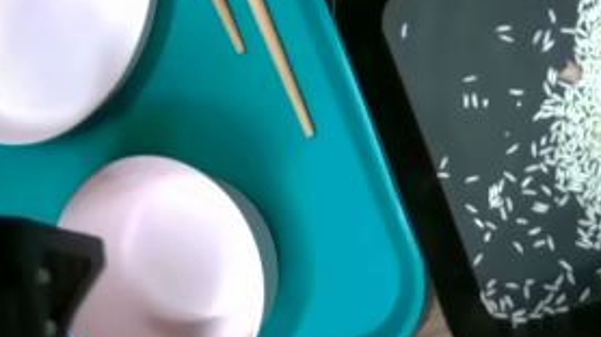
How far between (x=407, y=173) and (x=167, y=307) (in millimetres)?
146

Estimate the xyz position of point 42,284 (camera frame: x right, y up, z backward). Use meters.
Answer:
(-0.097, -0.044, -0.260)

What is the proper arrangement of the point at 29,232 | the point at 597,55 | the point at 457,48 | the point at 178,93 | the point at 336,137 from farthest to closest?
the point at 178,93, the point at 336,137, the point at 457,48, the point at 597,55, the point at 29,232

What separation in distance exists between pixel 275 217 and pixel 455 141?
0.326 feet

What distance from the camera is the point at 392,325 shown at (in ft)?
1.102

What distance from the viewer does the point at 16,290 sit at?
0.247 m

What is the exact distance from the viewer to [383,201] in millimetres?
337

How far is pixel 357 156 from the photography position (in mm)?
343

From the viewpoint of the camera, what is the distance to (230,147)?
37.0cm

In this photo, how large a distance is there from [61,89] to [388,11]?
0.190 meters

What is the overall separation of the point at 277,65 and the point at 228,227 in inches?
3.39

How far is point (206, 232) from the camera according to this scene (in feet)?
1.198

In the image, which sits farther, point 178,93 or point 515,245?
point 178,93

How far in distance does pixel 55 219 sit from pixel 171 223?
3.58 inches

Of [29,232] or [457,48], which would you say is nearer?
[29,232]

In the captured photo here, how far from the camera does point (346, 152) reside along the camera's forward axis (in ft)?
1.137

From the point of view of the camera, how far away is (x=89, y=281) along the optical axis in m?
0.292

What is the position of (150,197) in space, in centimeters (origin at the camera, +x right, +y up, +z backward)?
(-7.9, -1.6, -36.9)

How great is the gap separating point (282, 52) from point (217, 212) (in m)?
0.087

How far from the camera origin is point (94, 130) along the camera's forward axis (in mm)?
402

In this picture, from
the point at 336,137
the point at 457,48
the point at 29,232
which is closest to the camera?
the point at 29,232

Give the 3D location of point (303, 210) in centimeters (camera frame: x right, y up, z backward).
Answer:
(0.2, -2.2, -35.7)
